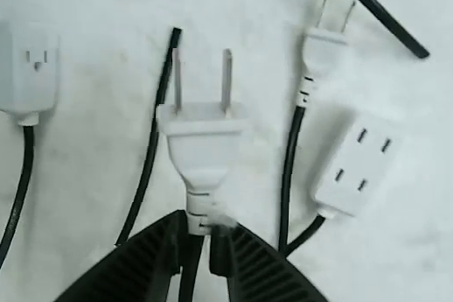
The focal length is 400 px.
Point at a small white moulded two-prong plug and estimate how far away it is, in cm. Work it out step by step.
Location: (325, 46)
Edge pixels: (303, 48), (342, 56)
Size in pixels = sqrt((342 - 303)^2 + (56 - 48)^2) = 40 px
Physical size: about 2.0 cm
Depth = focal length * physical size / size in pixels = 400 * 2.0 / 40 = 20.0 cm
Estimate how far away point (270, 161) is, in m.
0.215
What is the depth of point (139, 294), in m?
0.095
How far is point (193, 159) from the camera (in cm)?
12.2
